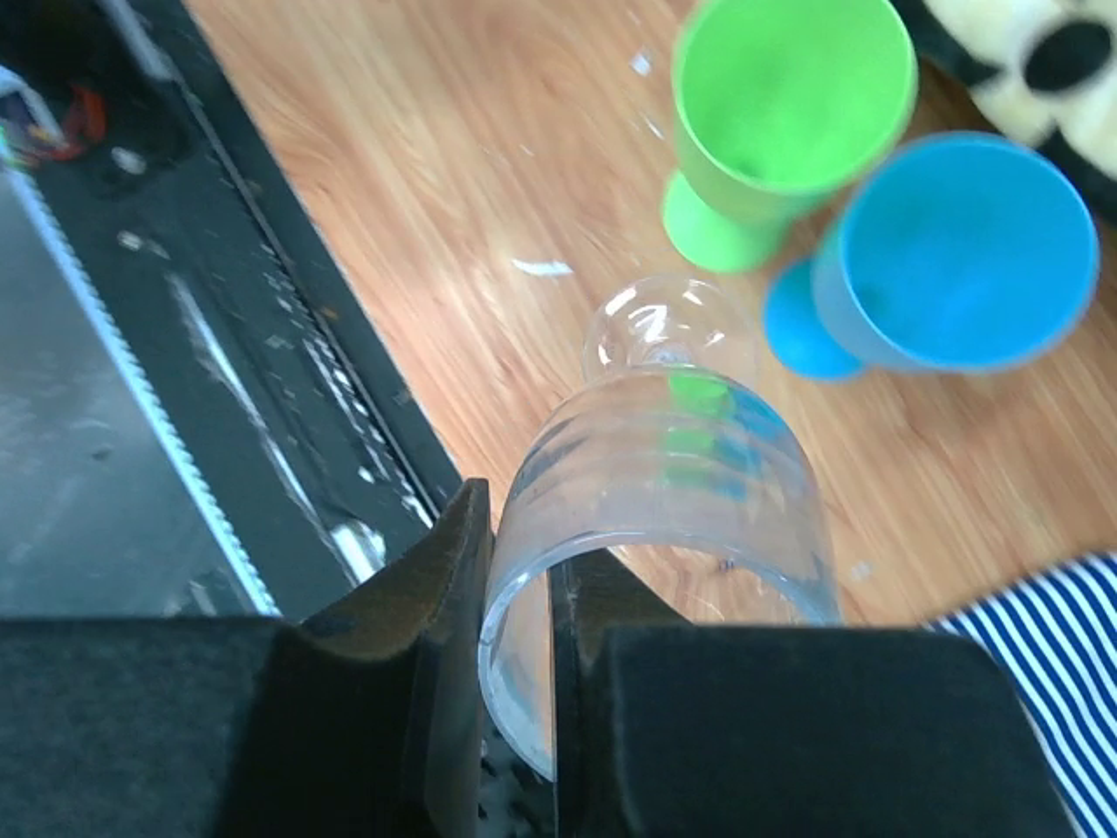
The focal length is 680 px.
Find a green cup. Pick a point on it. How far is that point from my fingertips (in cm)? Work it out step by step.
Where the fingertips would meet: pixel (523, 503), depth: about 14.9 cm
Green cup: pixel (793, 88), depth: about 28.9 cm
Ahead = object depth - fingertip depth = 28.9 - 14.9 = 14.0 cm
Right of the fingertips: about 10.9 cm
Down from the fingertips: about -15.9 cm
Distance = sqrt(ahead^2 + right^2 + down^2) = sqrt(14.0^2 + 10.9^2 + (-15.9)^2) = 23.8 cm
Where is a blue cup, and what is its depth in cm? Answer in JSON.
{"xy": [955, 266], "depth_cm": 29.2}
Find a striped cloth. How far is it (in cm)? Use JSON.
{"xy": [1049, 627], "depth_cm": 37.4}
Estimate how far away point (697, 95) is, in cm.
28.0
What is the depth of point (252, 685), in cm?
3.4
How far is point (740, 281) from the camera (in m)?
0.41
